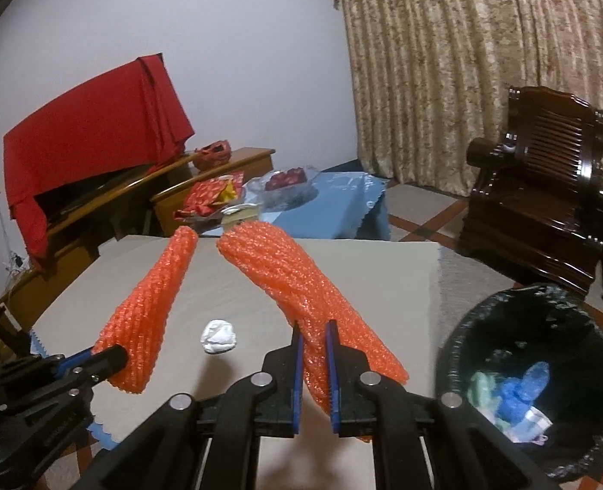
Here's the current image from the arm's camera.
Camera distance of the spot at pixel x=252, y=78 in feet?
5.8
So how far is the spot at pixel x=493, y=321 from the spot at pixel x=252, y=78 in feet?
7.0
Distance of the spot at pixel x=356, y=211 from the lens in feet?
3.0
Estimate how far from the lens the spot at pixel x=410, y=124 is. Answer in feet.
6.6
